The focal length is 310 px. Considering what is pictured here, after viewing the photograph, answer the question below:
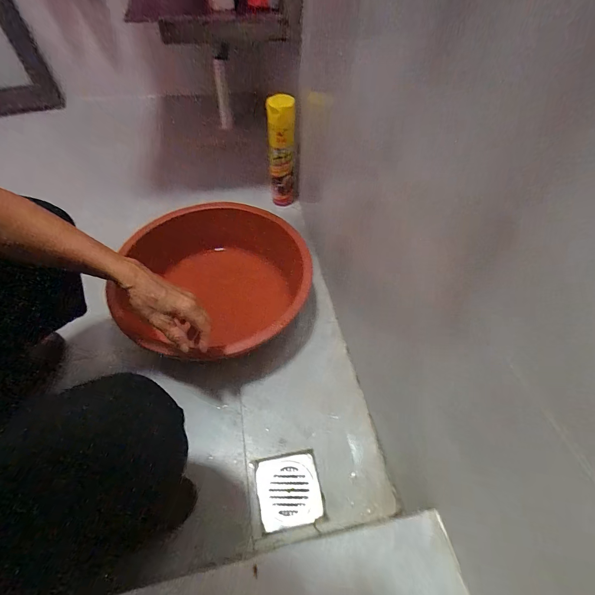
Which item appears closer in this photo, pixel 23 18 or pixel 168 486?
pixel 168 486

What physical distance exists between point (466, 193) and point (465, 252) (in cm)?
20.8

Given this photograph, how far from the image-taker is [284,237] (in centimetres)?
71.2

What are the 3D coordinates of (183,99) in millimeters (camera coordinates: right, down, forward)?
(-403, -699, 1099)

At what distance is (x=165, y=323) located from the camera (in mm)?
400

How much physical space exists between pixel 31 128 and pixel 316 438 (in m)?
1.574

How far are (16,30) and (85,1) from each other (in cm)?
27.4

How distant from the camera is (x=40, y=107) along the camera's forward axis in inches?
47.15

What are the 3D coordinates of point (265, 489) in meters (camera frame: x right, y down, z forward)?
(-0.053, 0.315, 0.511)

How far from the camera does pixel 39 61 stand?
3.650 ft

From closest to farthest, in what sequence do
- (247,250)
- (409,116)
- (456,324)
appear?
(409,116)
(247,250)
(456,324)

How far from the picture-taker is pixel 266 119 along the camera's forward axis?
29.47 inches

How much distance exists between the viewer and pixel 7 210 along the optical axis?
0.322m

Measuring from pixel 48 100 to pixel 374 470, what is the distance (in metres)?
1.643

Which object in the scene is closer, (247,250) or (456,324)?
(247,250)

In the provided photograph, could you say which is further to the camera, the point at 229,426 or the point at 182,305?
the point at 229,426

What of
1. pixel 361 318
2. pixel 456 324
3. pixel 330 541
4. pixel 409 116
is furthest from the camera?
pixel 361 318

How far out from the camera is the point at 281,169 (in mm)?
840

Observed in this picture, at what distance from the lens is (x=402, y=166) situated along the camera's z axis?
2.299 ft

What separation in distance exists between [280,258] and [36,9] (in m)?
1.295

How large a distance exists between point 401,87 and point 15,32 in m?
1.372

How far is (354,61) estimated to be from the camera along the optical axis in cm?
49.2

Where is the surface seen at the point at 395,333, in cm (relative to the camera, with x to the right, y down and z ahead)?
(34.3, 12.5, 108.9)
